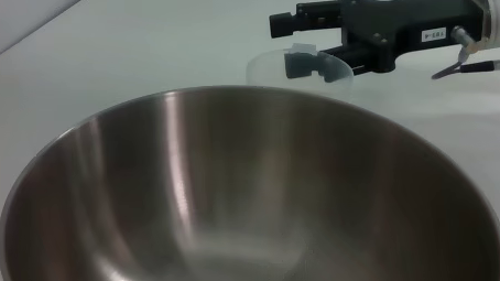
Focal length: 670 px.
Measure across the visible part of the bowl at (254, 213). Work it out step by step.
True size ≈ 21.8 cm
Edge pixels: (3, 209), (491, 209)
Size in pixels = 491 − 3 = 488 px
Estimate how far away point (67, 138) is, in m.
0.356
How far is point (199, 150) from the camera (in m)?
0.402
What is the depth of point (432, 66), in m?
0.612
